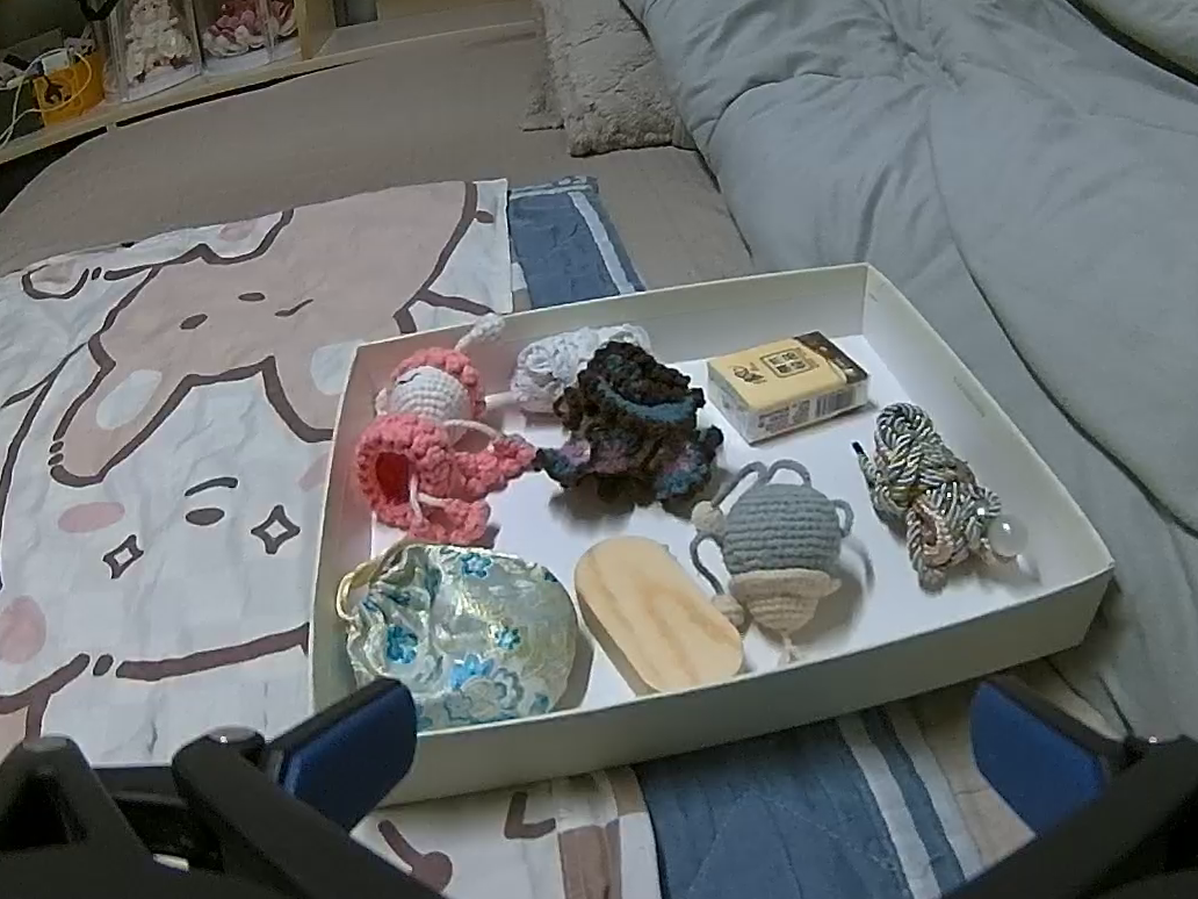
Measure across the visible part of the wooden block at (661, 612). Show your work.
Real span ≈ 4.7 cm
Edges: (611, 657), (696, 583)
Apparent span = sqrt((696 - 611)^2 + (657 - 583)^2) = 113 px
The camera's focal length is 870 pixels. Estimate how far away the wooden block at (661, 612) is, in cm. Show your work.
Depth = focal length * real span / apparent span = 870 * 4.7 / 113 = 36.2 cm
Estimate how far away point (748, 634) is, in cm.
36.1
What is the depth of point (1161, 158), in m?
0.428
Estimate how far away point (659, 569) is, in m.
0.362
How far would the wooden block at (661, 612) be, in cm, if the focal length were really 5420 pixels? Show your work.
Depth = focal length * real span / apparent span = 5420 * 4.7 / 113 = 225.4 cm
